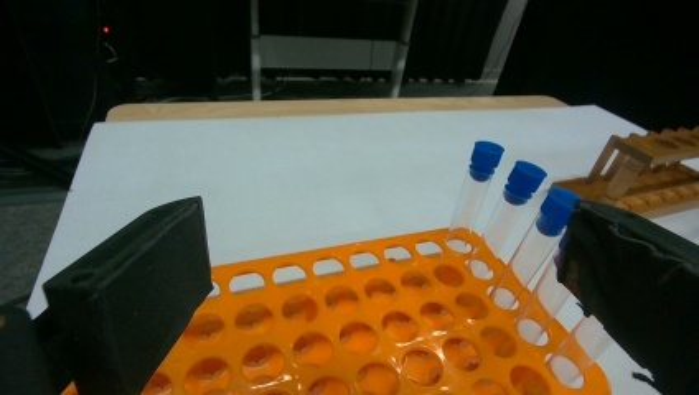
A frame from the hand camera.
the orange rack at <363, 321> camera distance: 17.9 cm
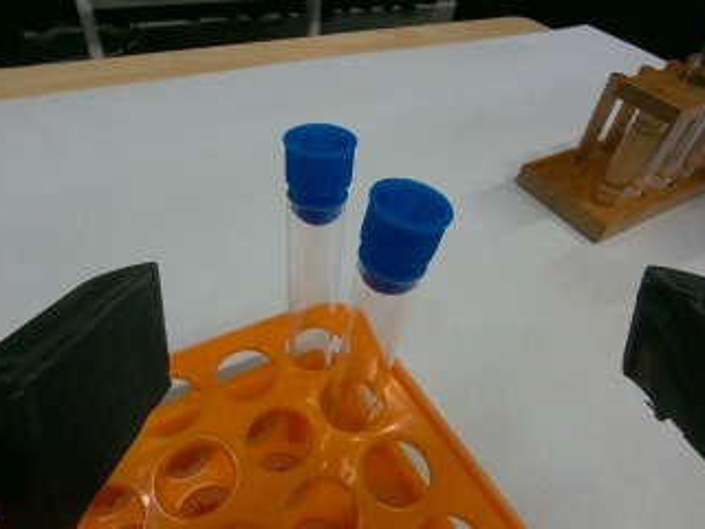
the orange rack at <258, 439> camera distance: 13.1 cm
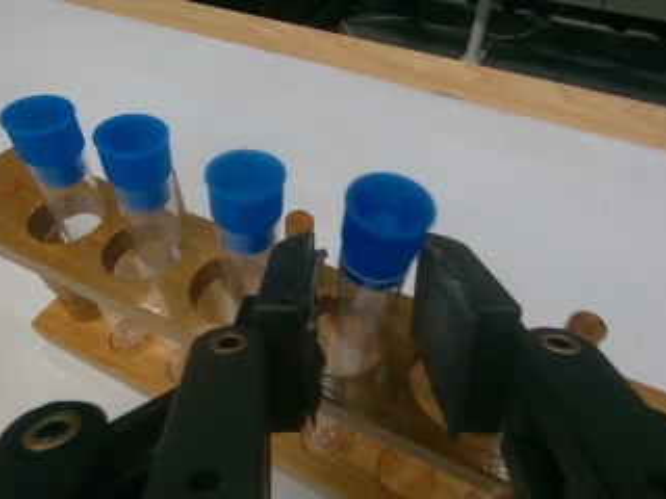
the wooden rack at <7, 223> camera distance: 13.1 cm
